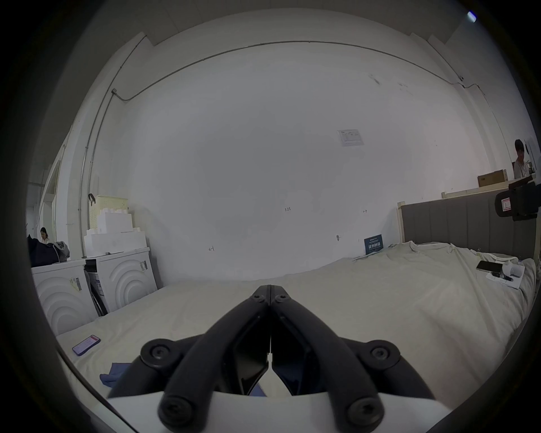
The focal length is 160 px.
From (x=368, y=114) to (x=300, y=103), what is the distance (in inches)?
26.93

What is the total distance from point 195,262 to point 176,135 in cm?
121.8

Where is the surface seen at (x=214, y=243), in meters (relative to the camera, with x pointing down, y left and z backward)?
(0.206, 0.449, -1.197)

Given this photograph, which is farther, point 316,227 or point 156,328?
point 316,227

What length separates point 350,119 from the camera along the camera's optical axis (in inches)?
45.80

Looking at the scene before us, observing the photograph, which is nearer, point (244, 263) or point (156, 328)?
point (156, 328)

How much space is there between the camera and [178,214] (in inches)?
48.42

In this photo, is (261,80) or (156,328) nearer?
(156,328)

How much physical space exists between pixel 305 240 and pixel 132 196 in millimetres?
1792

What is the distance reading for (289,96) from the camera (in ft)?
3.943

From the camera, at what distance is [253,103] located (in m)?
1.219

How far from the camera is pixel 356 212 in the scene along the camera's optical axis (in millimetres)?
1137

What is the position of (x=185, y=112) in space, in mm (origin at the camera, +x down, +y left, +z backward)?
(-1074, 882, -1267)

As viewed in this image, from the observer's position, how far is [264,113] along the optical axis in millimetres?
1209

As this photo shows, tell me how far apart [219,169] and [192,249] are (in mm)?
697

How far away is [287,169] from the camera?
3.879 ft

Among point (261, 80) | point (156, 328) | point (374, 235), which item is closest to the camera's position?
point (156, 328)

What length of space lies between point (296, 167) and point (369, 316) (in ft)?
3.498

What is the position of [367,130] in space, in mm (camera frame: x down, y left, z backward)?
(-785, -877, -1149)

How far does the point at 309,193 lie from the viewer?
1.166 m

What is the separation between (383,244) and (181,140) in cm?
202.9

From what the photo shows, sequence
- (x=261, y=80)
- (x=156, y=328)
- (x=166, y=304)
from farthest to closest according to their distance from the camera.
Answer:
(x=261, y=80) > (x=166, y=304) > (x=156, y=328)

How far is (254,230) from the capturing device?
1.179 meters
